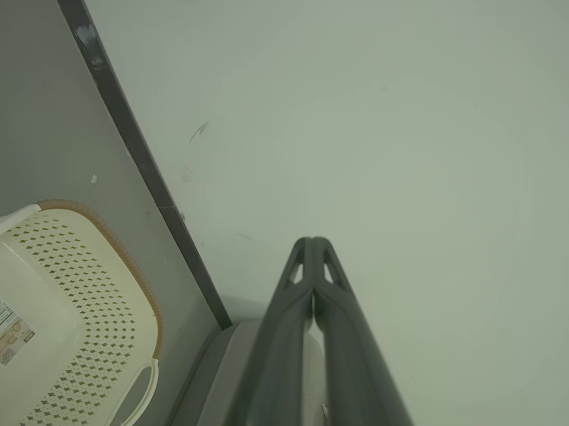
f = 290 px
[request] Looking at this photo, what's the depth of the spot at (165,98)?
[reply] ~53.3 cm
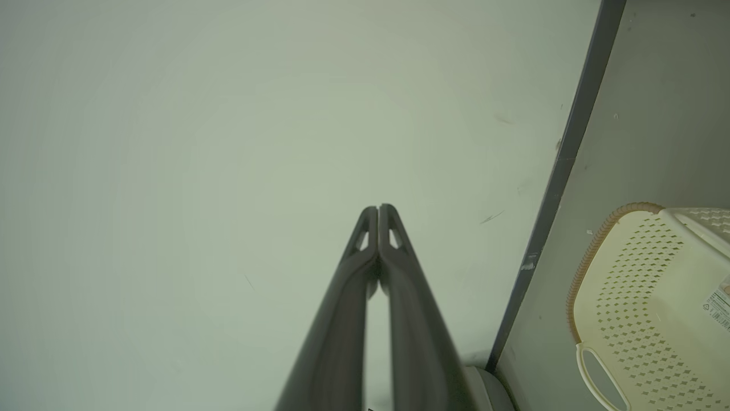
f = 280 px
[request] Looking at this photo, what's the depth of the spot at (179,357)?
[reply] ~86.3 cm
